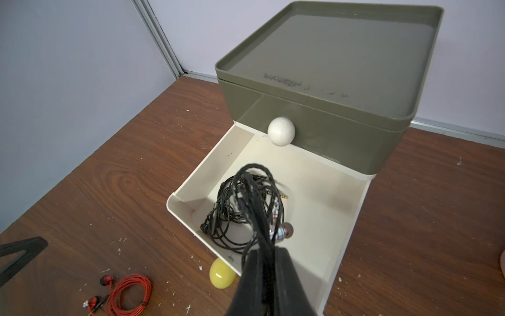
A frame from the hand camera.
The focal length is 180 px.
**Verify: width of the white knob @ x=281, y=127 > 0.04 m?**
nope

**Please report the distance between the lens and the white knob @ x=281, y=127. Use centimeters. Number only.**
17.4

